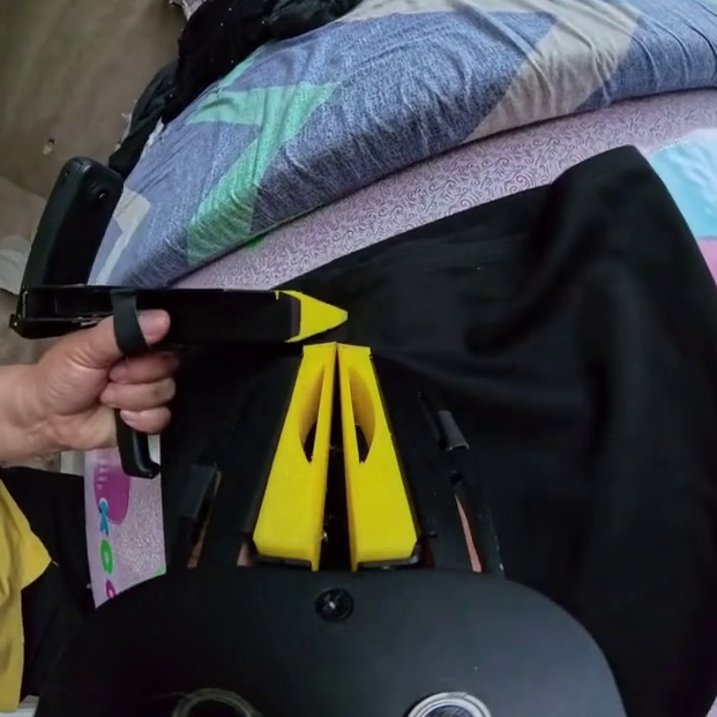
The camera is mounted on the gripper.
Prompt: Hey, which is nearer the camera, point x=237, y=454 or the spot at pixel x=604, y=365?
Response: point x=237, y=454

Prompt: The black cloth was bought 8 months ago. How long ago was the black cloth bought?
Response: 8 months ago

Prompt: If I'm looking through this camera, how far away is point x=113, y=101, in cm? Roughly is fine.
Response: 140 centimetres

Prompt: In this image, which is closer: point x=64, y=373 or point x=176, y=184?
Response: point x=64, y=373

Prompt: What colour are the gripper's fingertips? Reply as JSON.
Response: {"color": "yellow"}

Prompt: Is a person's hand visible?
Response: Yes, a hand is visible on the left.

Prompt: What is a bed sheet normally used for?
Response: Covering a mattress

